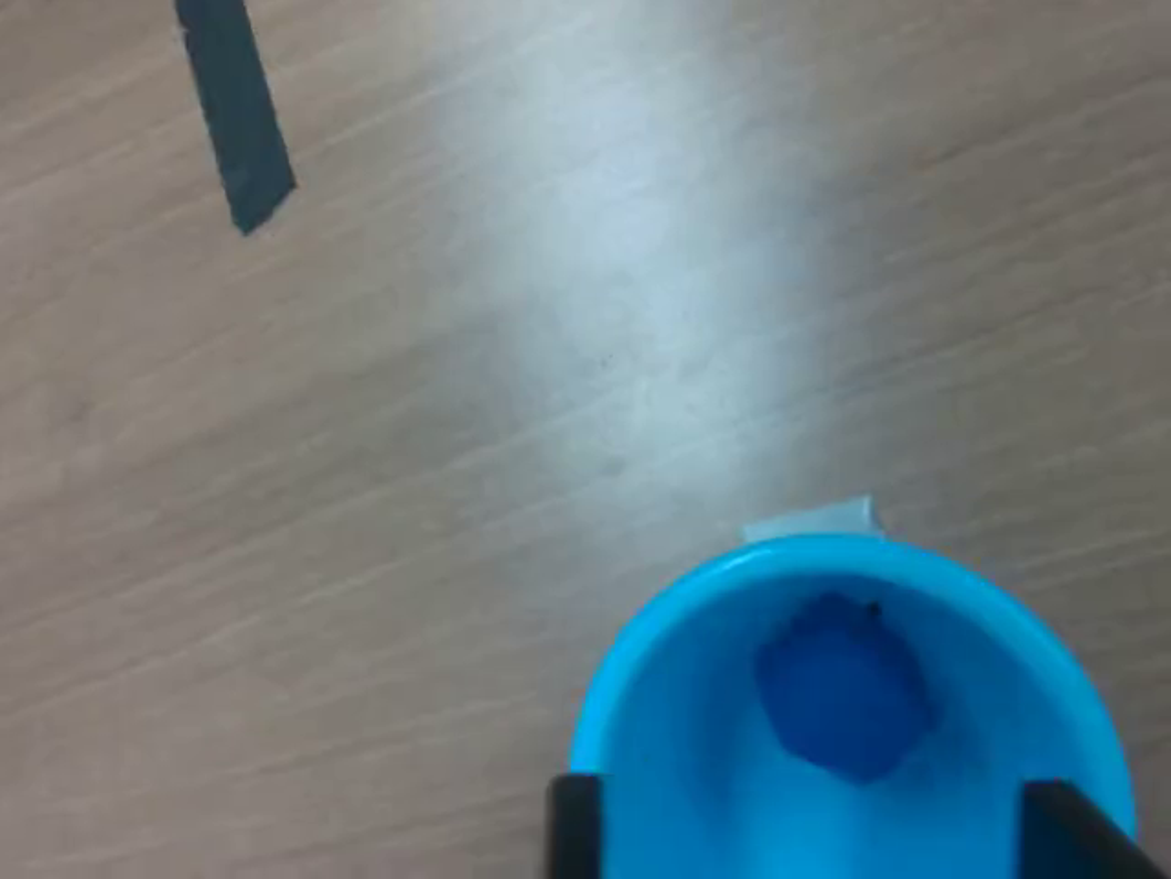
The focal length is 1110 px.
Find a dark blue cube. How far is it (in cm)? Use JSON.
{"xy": [842, 689], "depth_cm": 25.6}
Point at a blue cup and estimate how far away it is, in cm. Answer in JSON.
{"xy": [659, 733], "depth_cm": 24.3}
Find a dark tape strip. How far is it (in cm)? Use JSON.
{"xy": [238, 119], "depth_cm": 34.8}
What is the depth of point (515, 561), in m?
0.305
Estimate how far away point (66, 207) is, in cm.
36.3
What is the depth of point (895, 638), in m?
0.264
